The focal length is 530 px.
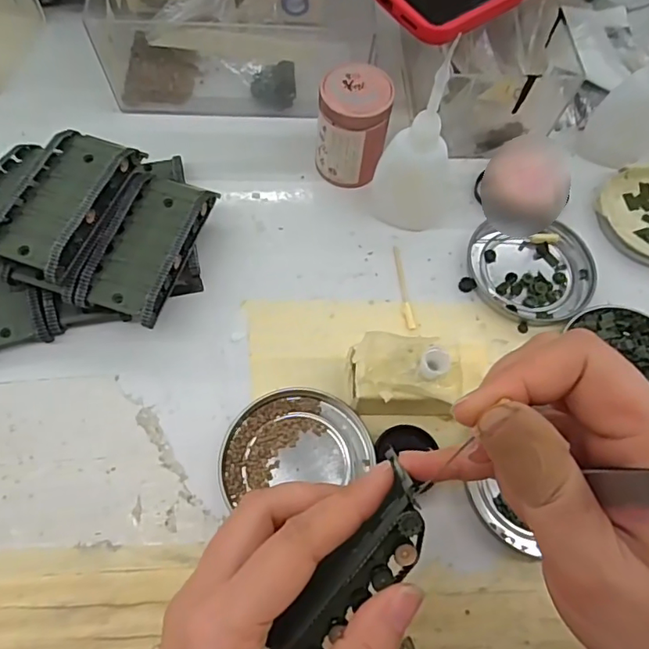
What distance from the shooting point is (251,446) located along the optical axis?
286mm

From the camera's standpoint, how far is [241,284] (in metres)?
0.330

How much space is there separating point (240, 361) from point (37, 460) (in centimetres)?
11.7

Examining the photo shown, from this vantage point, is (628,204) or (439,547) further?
(628,204)

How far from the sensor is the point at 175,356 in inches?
12.11

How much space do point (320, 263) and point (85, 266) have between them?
13.7 cm

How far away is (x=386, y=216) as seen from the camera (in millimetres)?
343

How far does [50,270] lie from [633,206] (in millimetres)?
373

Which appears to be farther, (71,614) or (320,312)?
(320,312)

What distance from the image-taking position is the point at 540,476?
0.156 meters

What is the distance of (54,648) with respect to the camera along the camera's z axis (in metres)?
0.239

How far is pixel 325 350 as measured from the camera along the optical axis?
1.023ft

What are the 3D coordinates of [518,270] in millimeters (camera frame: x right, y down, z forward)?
(124, -34, 342)

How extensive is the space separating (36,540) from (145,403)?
83mm

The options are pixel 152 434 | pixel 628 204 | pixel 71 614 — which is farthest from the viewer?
pixel 628 204

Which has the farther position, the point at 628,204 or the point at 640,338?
the point at 628,204

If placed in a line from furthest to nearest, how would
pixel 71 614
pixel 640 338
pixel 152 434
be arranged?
pixel 640 338, pixel 152 434, pixel 71 614

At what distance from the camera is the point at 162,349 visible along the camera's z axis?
0.308 meters

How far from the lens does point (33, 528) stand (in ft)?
0.872

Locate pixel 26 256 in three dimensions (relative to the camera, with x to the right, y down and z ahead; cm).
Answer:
(-15.5, -3.6, 27.8)

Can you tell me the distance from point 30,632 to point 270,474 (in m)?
0.127

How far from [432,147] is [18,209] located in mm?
228

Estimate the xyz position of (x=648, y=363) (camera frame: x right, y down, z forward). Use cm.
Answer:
(18.9, 2.3, 31.2)
